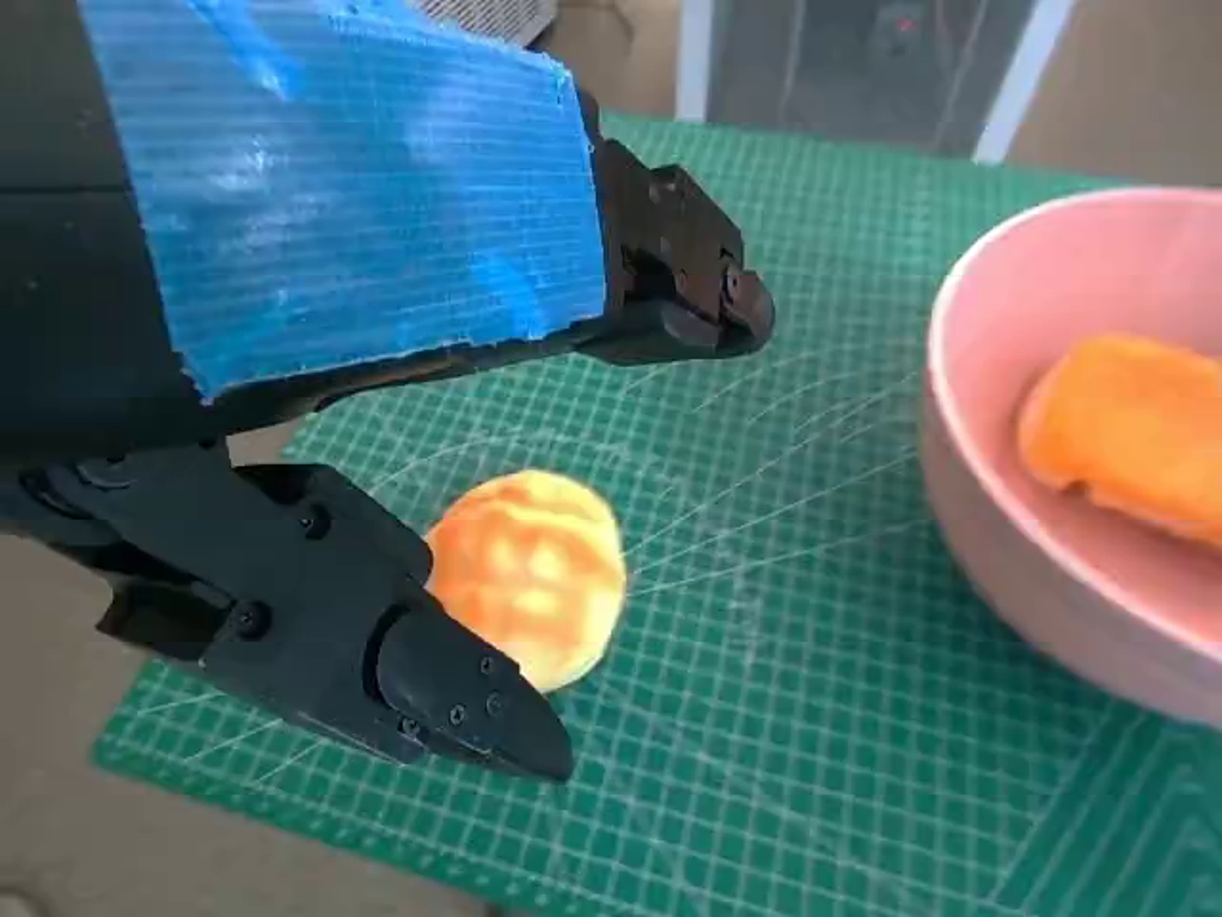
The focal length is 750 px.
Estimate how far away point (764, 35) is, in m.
1.459
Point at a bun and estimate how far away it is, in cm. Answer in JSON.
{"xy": [526, 574], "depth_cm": 24.1}
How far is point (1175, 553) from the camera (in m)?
0.274
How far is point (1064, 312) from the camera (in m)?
0.292
